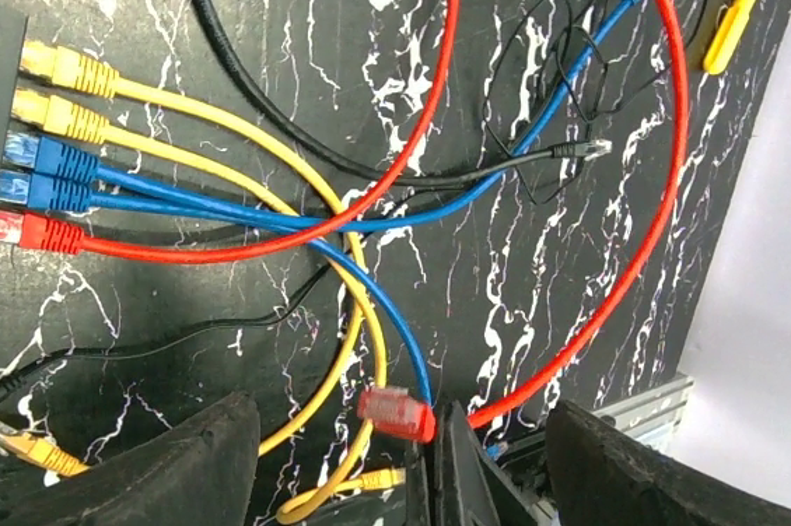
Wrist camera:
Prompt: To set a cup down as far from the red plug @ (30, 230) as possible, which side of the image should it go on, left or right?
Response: right

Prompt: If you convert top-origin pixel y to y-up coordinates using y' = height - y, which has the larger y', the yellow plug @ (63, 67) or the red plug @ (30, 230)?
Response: the yellow plug

